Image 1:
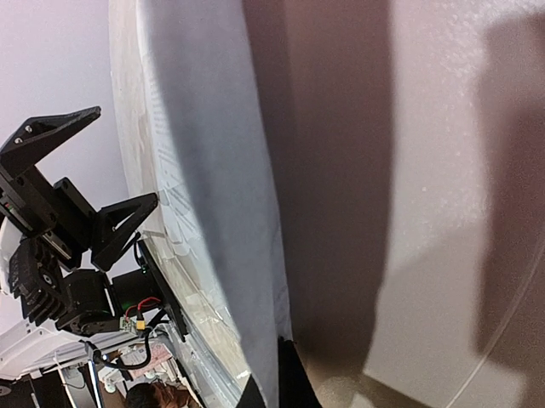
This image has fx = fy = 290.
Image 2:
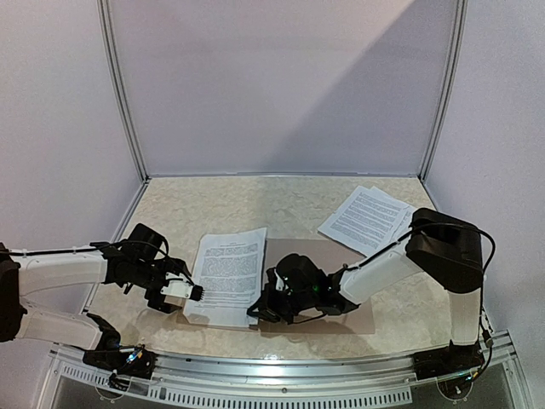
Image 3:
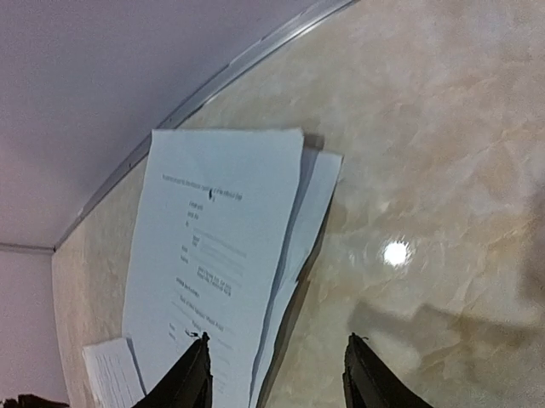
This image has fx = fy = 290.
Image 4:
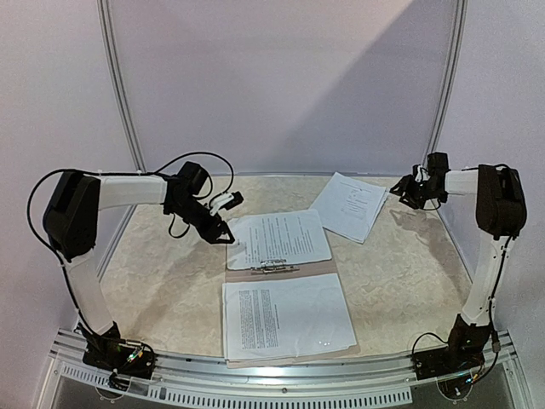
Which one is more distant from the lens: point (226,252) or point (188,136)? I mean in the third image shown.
It's point (188,136).

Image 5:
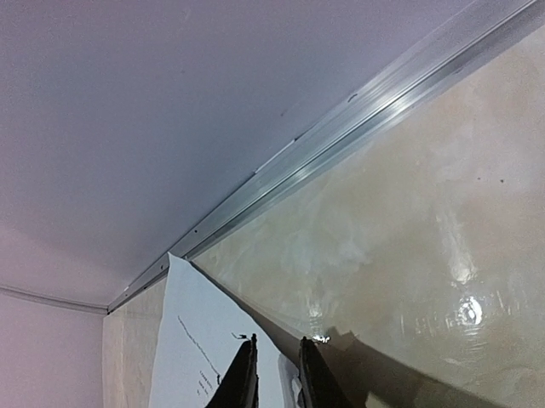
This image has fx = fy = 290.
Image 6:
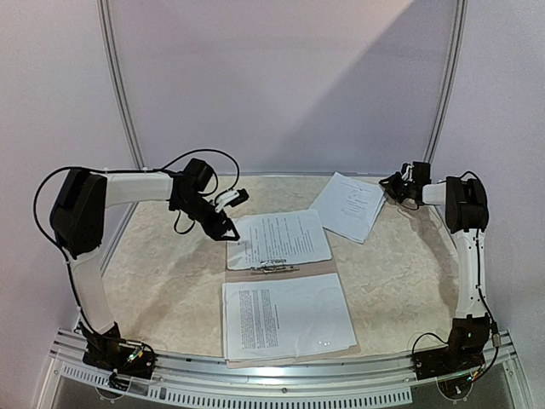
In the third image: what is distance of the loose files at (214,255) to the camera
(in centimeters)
It's roughly 21.7 cm from the lens.

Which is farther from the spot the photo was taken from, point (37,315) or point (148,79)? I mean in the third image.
Point (37,315), I'd say.

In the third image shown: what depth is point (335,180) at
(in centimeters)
Maybe 16.2 cm.

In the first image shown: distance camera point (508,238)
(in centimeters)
The depth is 3.3 cm.

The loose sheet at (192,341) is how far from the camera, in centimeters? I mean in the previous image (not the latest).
18.8 cm or so.

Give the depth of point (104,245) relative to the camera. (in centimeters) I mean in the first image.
I'd estimate 21.2 cm.

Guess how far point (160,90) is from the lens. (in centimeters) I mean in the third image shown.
Estimated at 28.0 cm.

